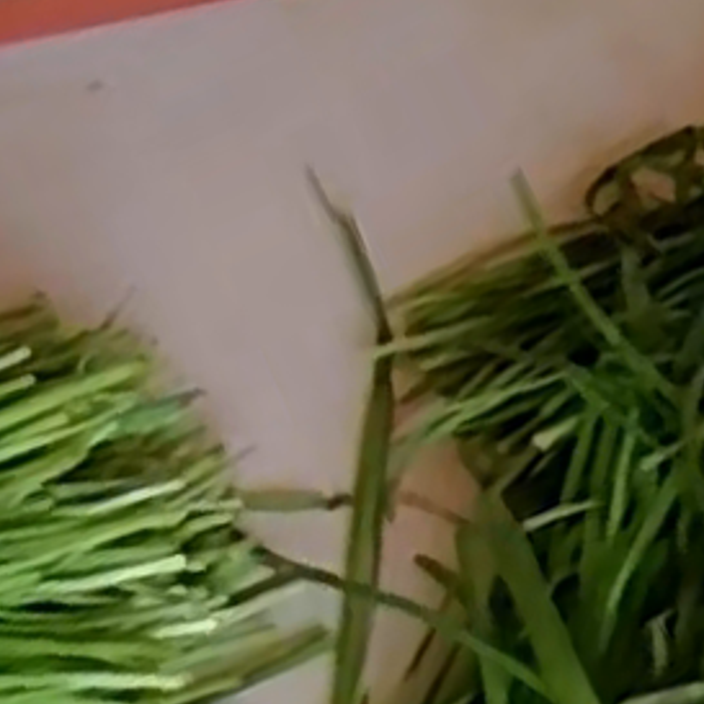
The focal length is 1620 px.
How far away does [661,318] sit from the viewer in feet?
1.62

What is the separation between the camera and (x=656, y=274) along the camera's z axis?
513mm

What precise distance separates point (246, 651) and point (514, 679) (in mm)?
71

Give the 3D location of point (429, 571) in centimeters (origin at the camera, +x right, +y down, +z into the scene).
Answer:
(2.1, 6.0, 45.7)

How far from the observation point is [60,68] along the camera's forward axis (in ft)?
1.95

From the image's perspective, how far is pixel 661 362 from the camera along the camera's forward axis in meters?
0.48

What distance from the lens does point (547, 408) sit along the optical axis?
484 millimetres

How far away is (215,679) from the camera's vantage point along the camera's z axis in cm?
42.9

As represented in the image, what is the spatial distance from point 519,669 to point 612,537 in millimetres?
46

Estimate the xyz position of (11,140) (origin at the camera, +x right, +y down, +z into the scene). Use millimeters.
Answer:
(-121, -75, 567)

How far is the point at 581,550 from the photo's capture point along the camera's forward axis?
1.447 feet

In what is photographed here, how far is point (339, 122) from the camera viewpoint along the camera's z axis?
1.975 feet

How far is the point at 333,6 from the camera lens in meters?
0.65

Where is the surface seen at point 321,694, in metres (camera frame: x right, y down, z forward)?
(-0.009, 0.090, 0.436)

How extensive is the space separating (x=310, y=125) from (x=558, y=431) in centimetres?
18.1
